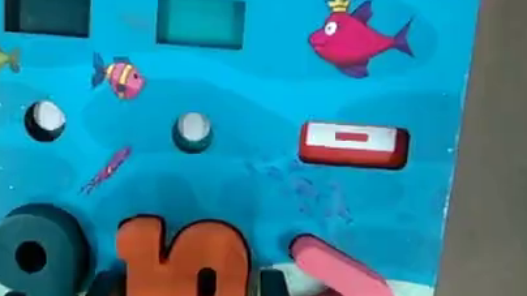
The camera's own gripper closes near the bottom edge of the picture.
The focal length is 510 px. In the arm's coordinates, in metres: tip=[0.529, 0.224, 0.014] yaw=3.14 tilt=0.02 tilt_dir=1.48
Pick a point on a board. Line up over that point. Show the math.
Board: at (39, 112)
Spot straight below the gripper: (194, 291)
Error right in the picture: about -0.048 m
Error up in the picture: about 0.055 m
Picture right, in the arm's axes = (cos(yaw), sin(yaw)) = (cos(3.14), sin(3.14)) = (-1.000, 0.002)
Picture up, in the arm's axes = (-sin(yaw), cos(yaw)) = (-0.002, -1.000)
Move = error right * picture right + error up * picture up = -0.048 * (-1.000, 0.002) + 0.055 * (-0.002, -1.000) = (0.048, -0.055) m
Target = tip + move = (0.529, 0.224) + (0.048, -0.055) = (0.577, 0.169) m
Distance to move = sqrt(0.048^2 + (-0.055)^2) = 0.073 m
Lined up already (within 0.02 m)? 0.073 >= 0.02, so no
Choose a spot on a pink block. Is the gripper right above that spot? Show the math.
Pink block: at (358, 295)
Spot straight below the gripper: (194, 291)
Error right in the picture: about 0.051 m
Error up in the picture: about -0.002 m
Picture right, in the arm's axes = (cos(yaw), sin(yaw)) = (cos(3.14), sin(3.14)) = (-1.000, 0.002)
Picture up, in the arm's axes = (-sin(yaw), cos(yaw)) = (-0.002, -1.000)
Move = error right * picture right + error up * picture up = 0.051 * (-1.000, 0.002) + (-0.002) * (-0.002, -1.000) = (-0.051, 0.002) m
Target = tip + move = (0.529, 0.224) + (-0.051, 0.002) = (0.478, 0.226) m
Distance to move = sqrt((-0.051)^2 + 0.002^2) = 0.051 m
Lined up (within 0.02 m)? 0.051 >= 0.02, so no
